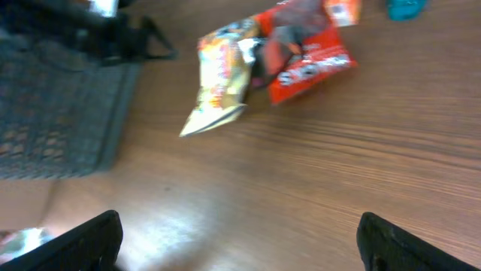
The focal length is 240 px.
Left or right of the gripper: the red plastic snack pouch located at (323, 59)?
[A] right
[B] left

[A]

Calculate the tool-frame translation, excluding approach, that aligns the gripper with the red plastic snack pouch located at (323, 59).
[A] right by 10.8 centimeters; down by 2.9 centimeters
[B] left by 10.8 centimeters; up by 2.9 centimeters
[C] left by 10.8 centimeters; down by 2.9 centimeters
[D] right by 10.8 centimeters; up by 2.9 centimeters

[D]

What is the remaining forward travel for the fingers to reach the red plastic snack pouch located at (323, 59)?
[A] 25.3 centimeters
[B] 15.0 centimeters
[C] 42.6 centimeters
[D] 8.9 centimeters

[A]

